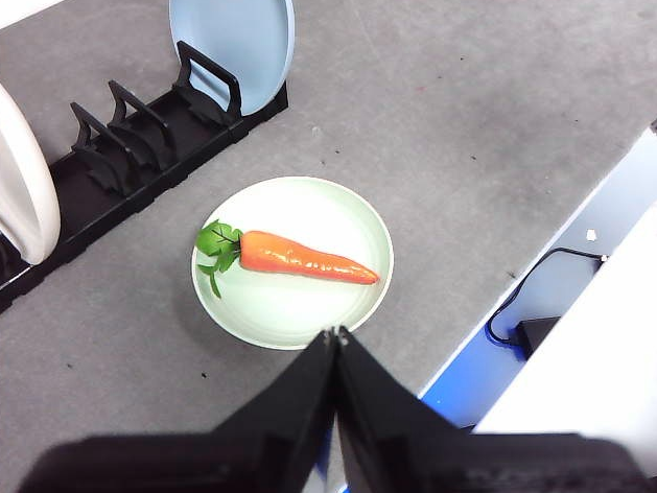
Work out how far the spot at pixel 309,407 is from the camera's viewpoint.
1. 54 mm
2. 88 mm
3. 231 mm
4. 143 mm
2. 88 mm
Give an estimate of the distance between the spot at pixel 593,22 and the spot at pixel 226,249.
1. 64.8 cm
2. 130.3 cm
1. 64.8 cm
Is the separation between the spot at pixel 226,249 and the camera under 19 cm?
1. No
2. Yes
1. No
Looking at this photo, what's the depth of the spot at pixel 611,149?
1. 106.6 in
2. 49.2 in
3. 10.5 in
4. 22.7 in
4. 22.7 in
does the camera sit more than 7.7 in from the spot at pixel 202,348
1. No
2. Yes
2. Yes
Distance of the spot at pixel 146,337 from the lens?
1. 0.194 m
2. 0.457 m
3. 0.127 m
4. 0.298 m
2. 0.457 m
